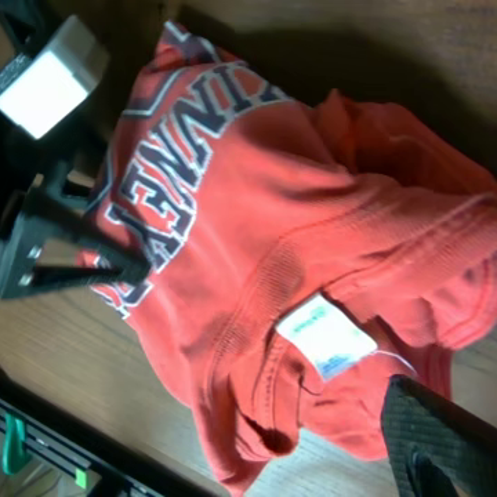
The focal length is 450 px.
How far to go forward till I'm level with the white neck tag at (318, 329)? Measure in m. 0.093 metres
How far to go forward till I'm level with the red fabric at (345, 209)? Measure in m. 0.095 metres
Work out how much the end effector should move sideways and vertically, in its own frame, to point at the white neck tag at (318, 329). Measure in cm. right by 5.8 centimetres, down by 4.4 centimetres
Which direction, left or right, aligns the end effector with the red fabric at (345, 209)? right
